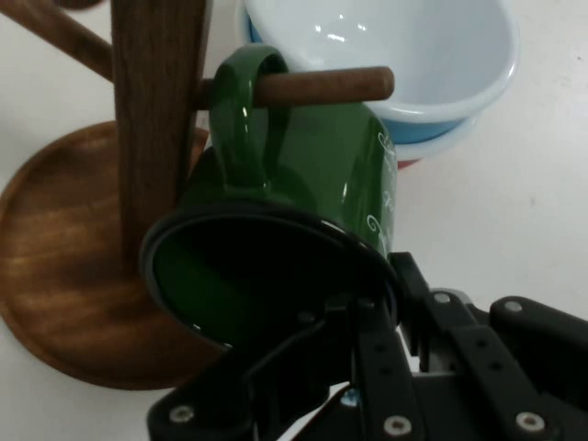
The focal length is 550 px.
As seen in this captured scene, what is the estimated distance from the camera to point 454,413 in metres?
0.104

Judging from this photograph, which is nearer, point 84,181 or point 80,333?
point 80,333

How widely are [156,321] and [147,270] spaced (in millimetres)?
93

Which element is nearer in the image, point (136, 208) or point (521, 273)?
point (136, 208)

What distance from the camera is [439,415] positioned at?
103 mm

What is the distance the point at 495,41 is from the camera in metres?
0.299

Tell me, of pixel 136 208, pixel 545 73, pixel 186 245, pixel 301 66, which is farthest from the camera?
pixel 545 73

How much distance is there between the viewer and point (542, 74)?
0.453 m

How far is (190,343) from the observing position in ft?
0.861

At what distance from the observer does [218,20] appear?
0.375m

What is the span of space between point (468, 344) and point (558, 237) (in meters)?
0.300

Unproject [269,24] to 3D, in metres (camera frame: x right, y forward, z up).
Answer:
(-0.011, 0.257, 0.090)

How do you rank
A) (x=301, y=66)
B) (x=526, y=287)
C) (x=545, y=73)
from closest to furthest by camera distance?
(x=301, y=66) < (x=526, y=287) < (x=545, y=73)

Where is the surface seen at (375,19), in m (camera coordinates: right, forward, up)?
(0.049, 0.342, 0.122)

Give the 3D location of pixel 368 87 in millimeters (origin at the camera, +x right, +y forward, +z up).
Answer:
(21, 158, 37)

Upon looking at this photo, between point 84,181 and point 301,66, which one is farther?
point 84,181

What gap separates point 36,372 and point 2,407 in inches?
0.74

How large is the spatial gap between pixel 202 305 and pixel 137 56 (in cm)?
9.6

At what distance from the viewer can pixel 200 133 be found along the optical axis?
31.4 centimetres

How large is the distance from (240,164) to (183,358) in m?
0.142

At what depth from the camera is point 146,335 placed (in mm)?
258

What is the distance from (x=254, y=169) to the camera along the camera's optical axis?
0.149 m
